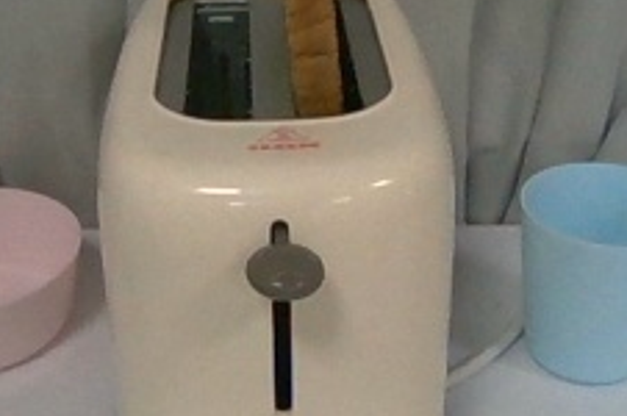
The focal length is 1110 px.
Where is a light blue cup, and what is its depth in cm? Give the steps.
Location: (575, 267)
Opposite edges: (608, 165), (608, 381)
Span in pixels = 381 - 165 = 216 px
Real span ~ 10.1 cm
Distance = focal length * real span / span in pixels = 1110 * 10.1 / 216 = 51.9 cm
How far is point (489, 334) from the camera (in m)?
0.54
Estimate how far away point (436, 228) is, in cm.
37.8
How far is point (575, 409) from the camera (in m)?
0.50
